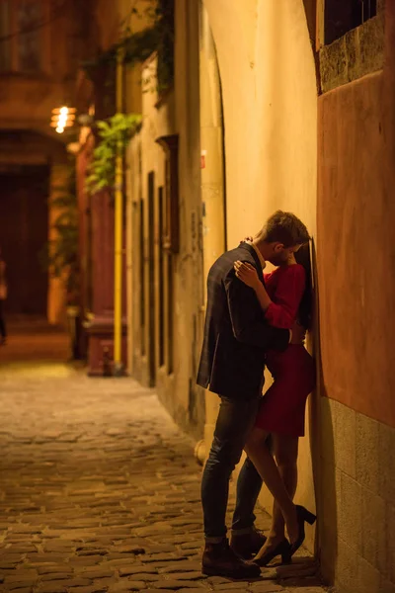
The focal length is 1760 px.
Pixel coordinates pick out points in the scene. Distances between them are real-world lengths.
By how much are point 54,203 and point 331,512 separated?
94.5 feet

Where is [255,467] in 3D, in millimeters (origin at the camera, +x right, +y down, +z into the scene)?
(327, 971, 9962)

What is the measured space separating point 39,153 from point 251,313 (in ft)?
122

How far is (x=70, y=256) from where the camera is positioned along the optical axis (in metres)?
35.6

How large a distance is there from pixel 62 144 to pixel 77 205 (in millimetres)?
9538

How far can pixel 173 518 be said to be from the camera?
12.0m

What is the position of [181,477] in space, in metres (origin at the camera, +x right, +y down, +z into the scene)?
(-0.13, 1.46, 14.21)

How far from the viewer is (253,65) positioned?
1236 cm

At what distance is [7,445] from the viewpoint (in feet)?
55.3

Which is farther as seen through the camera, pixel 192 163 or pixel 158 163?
pixel 158 163

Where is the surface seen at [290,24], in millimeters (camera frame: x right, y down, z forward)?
(555, -1618, 10461)

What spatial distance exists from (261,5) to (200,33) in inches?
146

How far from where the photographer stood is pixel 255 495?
10161mm

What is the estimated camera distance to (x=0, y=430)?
60.2 ft

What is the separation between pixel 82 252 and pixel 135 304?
783 centimetres

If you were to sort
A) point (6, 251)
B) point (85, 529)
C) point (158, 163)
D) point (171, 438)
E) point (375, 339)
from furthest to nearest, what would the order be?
point (6, 251)
point (158, 163)
point (171, 438)
point (85, 529)
point (375, 339)

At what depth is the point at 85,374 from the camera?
27.1 metres

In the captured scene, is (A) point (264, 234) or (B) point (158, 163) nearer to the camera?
(A) point (264, 234)

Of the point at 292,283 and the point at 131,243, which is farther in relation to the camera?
the point at 131,243

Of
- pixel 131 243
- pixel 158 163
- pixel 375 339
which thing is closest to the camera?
pixel 375 339

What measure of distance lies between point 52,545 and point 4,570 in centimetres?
92

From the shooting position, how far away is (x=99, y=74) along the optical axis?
26.9m

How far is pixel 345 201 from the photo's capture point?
28.3 ft
